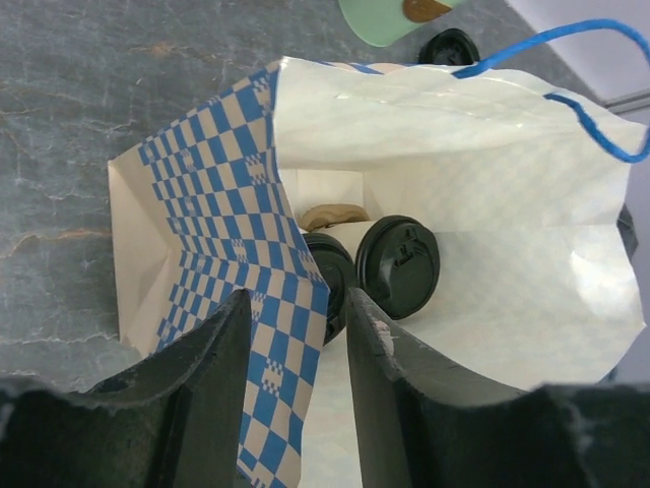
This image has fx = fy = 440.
### Looking at this photo, what's the depth of the spot at (637, 59)?
About 32.2 inches from the camera.

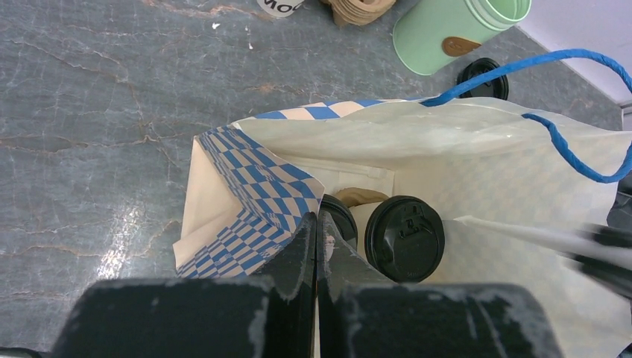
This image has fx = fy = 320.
### Looking at this photo, what's the depth of the spot at (174, 16)?
About 14.8 inches from the camera.

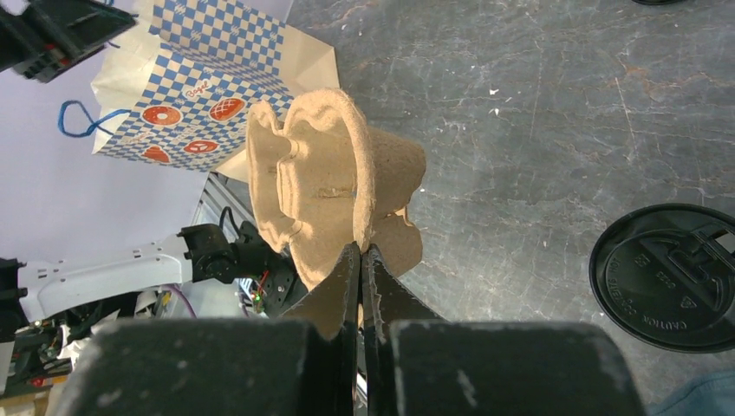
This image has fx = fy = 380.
### Looking at this photo, what's the depth of the spot at (89, 398)?
About 1.2 inches from the camera.

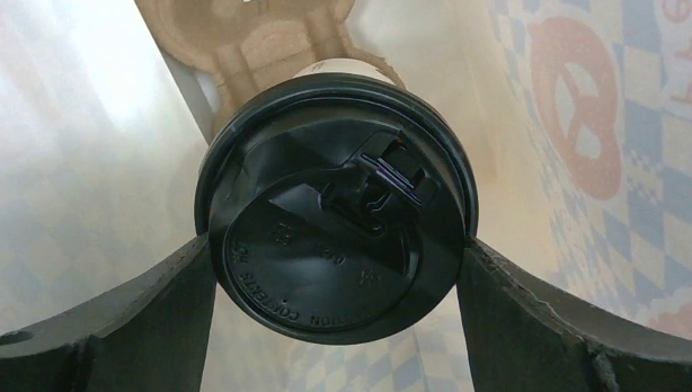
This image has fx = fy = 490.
### Looking at this photo, what's the depth of the spot at (120, 139)?
About 10.1 inches from the camera.

